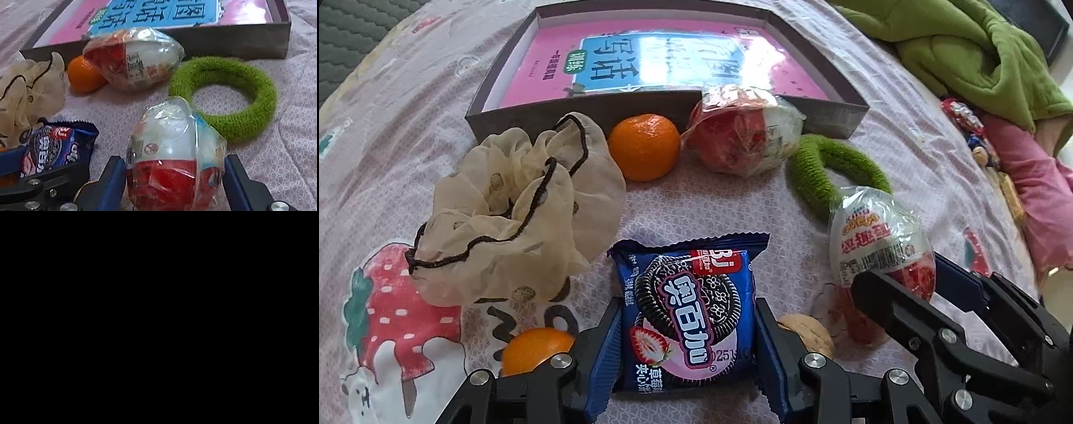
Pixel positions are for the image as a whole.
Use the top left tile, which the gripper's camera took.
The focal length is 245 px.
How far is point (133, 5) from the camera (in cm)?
32.5
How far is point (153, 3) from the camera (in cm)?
31.5
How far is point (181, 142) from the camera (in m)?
0.105
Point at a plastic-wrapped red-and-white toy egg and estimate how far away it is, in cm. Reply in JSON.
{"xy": [173, 170], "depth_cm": 9.9}
